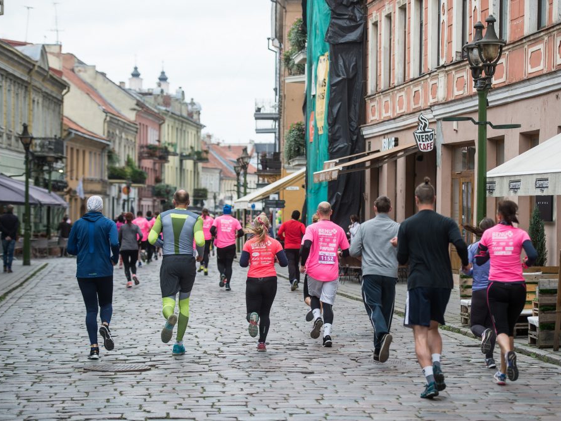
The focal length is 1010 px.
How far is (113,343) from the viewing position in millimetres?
11109

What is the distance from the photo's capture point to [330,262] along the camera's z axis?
12.7 m

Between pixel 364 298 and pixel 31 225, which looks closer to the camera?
pixel 364 298

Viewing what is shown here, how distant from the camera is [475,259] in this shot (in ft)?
32.4

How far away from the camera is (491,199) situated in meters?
21.1

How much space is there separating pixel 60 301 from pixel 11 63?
29260 mm

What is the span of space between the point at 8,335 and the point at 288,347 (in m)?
3.97

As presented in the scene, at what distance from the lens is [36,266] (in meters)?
32.8

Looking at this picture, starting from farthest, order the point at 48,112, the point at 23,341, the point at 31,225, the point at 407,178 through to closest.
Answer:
the point at 48,112 → the point at 31,225 → the point at 407,178 → the point at 23,341

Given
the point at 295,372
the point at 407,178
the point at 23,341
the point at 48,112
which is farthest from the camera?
the point at 48,112

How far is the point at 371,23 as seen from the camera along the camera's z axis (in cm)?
3128

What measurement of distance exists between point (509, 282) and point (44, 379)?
4.55 m

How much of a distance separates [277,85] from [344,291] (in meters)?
50.5

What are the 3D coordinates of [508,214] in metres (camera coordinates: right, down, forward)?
(2.19, 0.04, 9.68)

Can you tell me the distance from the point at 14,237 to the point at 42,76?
26.2 metres

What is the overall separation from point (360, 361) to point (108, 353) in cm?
294

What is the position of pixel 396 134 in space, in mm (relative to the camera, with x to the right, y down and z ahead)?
(3252, -2121, 28251)

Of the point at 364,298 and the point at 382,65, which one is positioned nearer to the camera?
the point at 364,298

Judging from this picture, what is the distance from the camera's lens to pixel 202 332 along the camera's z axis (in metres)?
13.7

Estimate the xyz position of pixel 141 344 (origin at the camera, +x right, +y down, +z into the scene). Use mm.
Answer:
(-1719, 1657, 12492)

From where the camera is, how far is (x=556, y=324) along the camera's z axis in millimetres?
11634

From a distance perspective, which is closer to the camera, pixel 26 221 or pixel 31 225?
pixel 26 221

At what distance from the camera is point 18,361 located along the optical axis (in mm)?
10999
